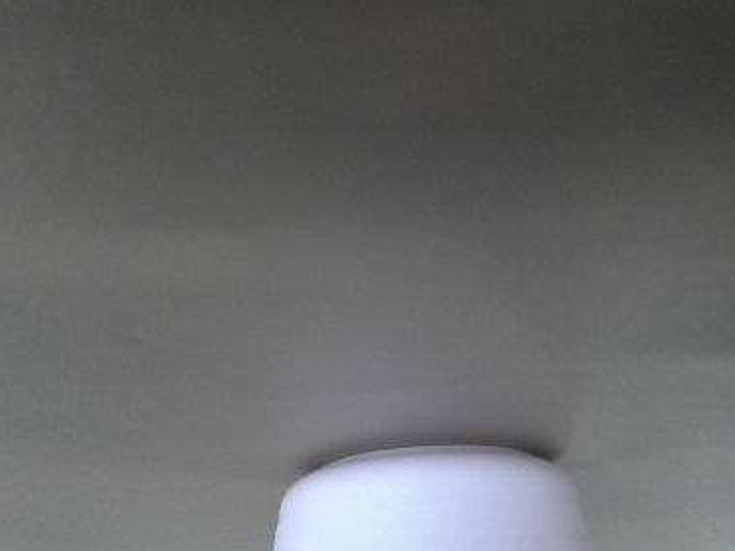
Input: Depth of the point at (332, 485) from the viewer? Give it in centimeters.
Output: approx. 14.3 centimetres
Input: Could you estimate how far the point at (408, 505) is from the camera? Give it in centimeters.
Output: approx. 13.4 centimetres
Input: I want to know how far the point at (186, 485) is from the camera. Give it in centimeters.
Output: approx. 18.1 centimetres
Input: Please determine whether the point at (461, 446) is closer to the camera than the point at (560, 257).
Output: no
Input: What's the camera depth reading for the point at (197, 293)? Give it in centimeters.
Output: approx. 8.9 centimetres
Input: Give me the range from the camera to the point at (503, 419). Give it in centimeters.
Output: approx. 13.9 centimetres
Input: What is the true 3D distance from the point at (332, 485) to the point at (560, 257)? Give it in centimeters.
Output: approx. 7.3 centimetres
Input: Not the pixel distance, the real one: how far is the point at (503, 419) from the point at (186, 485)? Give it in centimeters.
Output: approx. 7.2 centimetres
